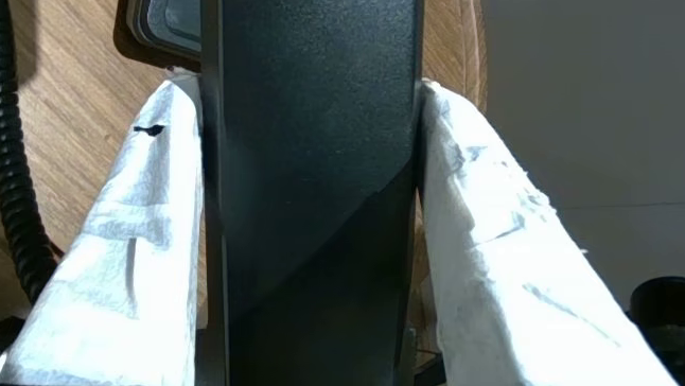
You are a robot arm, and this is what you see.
does the point at (176,189) sit further than 20 cm away from the lens Answer: No
How far away does the point at (587,299) sit from the point where this was shot? I need it in centimeters. Answer: Roughly 9.0 cm.
Which would the camera see as farther away: the point at (474,283) or the point at (305,176)? Answer: The point at (305,176), it's more distant.
Okay, the point at (339,371) versus the phone handset @ (310,7): which one's closer to the camera? Answer: The phone handset @ (310,7), by the look of it.
Please report the distance between the lens and the point at (372,358). I need it in centimeters. Answer: Somewhere near 13.4 cm.
What is the distance between the camera and the point at (228,314)? I need it in centimeters. Answer: Approximately 12.6 cm.
For the log: distance between the phone handset @ (310,7) and the point at (228,314)? I need it in centimeters. Answer: About 5.7 cm apart.
